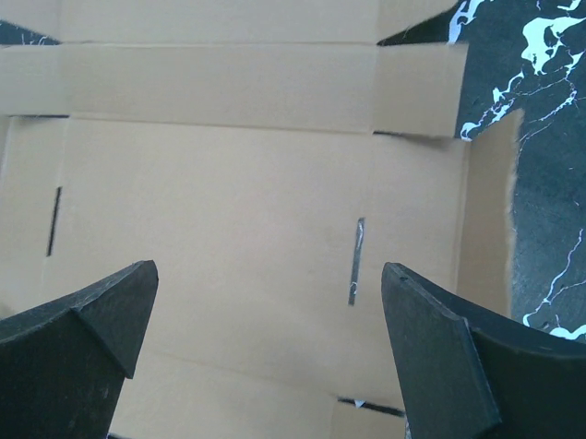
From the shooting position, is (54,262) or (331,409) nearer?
(331,409)

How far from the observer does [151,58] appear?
1.099ft

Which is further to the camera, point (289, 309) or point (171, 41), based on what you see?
point (171, 41)

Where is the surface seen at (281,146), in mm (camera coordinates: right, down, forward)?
(-9, -56, 305)

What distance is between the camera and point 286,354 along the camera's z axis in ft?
0.916

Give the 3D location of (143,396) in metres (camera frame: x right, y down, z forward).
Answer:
(-0.116, 0.137, 0.304)

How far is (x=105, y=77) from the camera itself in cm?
34.6

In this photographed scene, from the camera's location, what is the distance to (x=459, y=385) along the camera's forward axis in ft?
0.282

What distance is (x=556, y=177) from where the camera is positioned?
0.824 ft

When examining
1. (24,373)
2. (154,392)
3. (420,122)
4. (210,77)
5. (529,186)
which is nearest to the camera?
(24,373)

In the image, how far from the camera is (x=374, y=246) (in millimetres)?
275

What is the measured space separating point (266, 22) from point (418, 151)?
159 millimetres

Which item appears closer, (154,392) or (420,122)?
(420,122)

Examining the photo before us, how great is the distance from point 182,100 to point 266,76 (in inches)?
2.97

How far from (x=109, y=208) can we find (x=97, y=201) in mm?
15

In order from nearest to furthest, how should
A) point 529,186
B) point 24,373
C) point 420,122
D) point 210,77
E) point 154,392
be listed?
point 24,373, point 529,186, point 420,122, point 154,392, point 210,77

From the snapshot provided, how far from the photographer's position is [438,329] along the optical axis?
0.097 metres

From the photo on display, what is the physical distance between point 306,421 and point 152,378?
124mm

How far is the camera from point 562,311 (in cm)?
23.9

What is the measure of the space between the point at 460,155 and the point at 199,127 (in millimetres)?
199

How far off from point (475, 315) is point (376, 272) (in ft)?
0.594

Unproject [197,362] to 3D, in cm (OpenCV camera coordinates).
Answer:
(-7.2, 10.7, 29.6)

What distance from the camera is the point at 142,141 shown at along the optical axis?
339 mm
